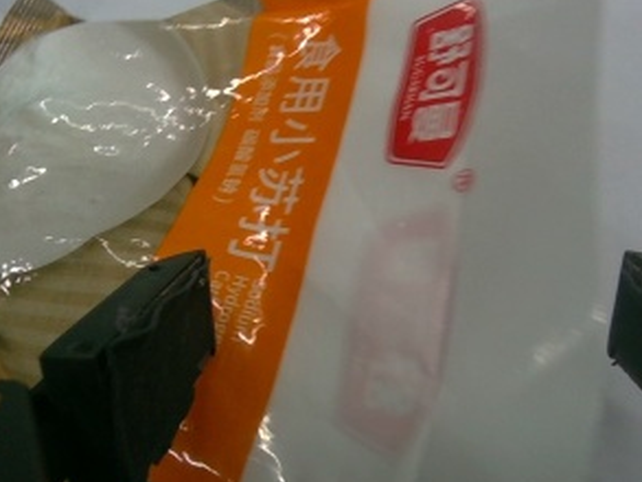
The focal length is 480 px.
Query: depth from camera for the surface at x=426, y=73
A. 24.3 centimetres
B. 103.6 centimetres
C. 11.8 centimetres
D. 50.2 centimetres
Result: C.
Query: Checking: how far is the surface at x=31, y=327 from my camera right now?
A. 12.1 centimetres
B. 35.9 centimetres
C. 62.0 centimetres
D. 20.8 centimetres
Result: A.
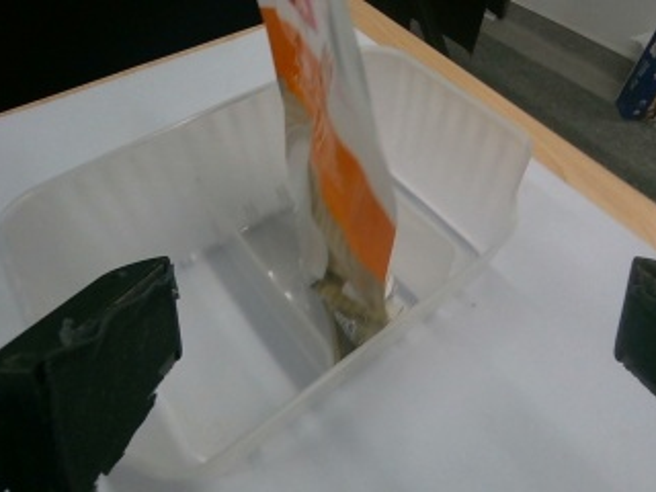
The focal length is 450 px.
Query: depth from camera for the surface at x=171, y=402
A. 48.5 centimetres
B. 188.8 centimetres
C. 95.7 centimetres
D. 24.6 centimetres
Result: D.
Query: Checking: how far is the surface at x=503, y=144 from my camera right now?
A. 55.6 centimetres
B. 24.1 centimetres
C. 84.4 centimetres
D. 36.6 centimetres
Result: B.
